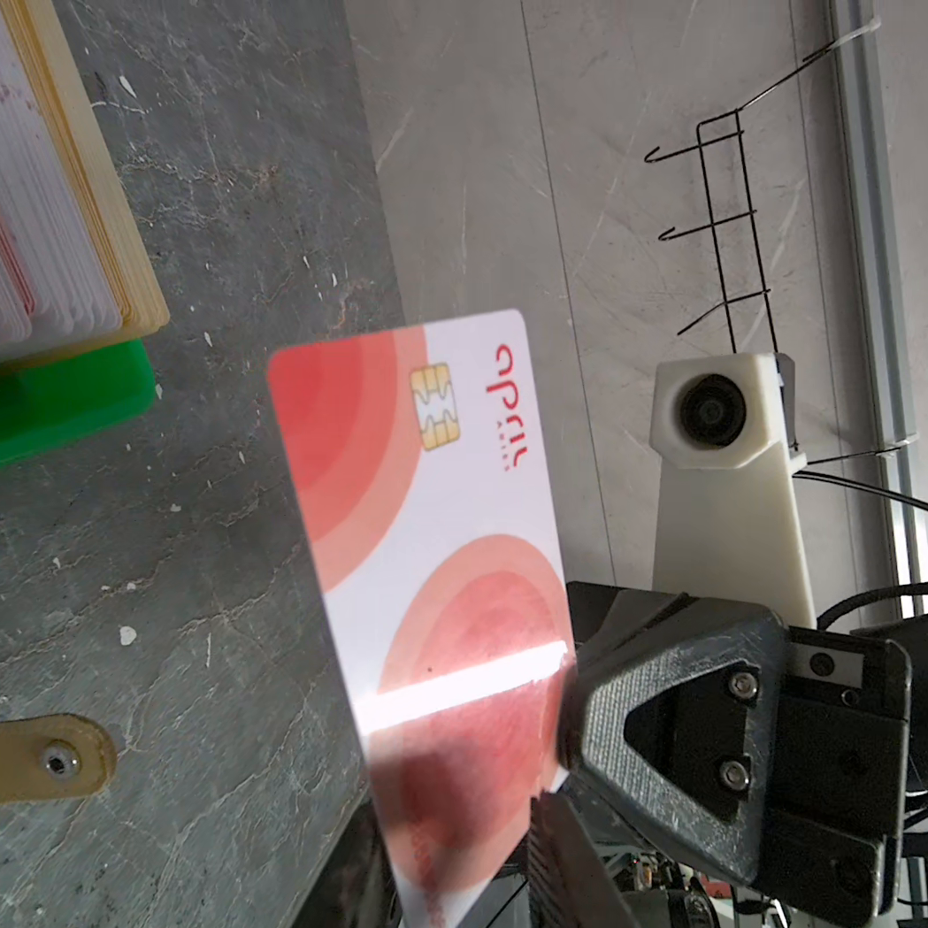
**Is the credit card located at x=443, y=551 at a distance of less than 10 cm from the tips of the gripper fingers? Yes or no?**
yes

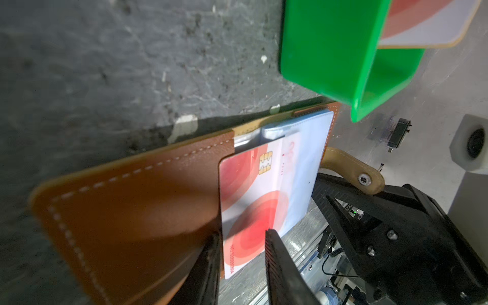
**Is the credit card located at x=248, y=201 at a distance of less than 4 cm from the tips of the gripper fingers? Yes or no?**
yes

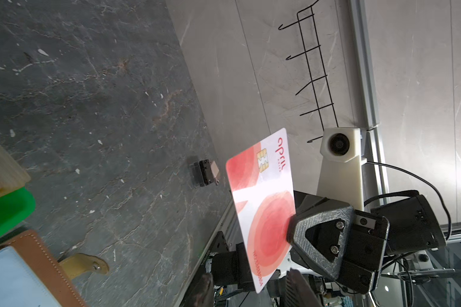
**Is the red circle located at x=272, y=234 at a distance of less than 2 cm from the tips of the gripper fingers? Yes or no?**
no

